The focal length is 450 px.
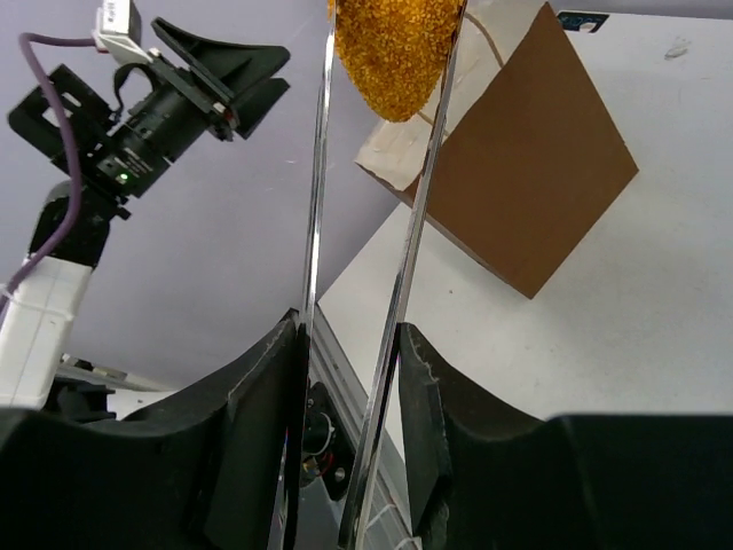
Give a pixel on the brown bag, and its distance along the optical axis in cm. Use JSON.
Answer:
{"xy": [527, 172], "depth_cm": 46.4}

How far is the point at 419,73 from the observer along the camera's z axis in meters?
0.199

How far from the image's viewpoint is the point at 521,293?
1.950 ft

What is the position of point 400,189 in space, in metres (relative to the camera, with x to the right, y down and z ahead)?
(0.031, -0.086, 0.421)

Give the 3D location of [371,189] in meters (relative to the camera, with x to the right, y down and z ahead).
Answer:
(0.009, -0.179, 0.873)

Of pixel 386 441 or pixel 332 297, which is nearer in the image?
pixel 386 441

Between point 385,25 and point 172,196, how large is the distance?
64.4cm

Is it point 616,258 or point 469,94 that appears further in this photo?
point 616,258

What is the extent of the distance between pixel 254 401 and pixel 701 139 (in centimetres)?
62.4

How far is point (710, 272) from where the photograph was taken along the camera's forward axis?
0.453 meters

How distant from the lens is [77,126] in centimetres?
38.8

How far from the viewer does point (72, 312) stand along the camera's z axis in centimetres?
44.2

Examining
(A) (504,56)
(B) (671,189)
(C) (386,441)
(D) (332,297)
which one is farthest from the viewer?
(D) (332,297)

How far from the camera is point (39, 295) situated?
42.0cm

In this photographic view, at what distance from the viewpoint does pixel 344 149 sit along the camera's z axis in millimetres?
814

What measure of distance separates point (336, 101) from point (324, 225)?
0.228 meters

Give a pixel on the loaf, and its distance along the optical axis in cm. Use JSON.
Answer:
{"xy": [395, 52], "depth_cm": 19.3}

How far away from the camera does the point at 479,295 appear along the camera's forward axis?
0.644 metres

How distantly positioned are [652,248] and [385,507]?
0.463m
